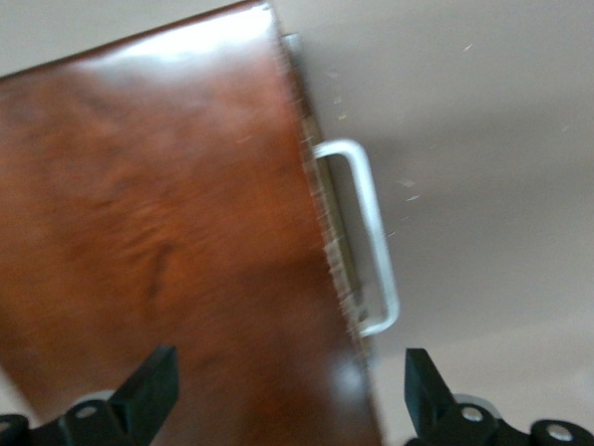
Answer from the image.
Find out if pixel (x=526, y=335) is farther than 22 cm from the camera yes
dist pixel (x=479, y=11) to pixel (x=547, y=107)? 12.7 cm
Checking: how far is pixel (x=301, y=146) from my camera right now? 22.4 cm
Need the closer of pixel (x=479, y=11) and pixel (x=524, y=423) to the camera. pixel (x=479, y=11)
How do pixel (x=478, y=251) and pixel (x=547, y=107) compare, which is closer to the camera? pixel (x=547, y=107)
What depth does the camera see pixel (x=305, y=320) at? 26.6 cm
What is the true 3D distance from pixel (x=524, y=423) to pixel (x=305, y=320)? 51.1 cm
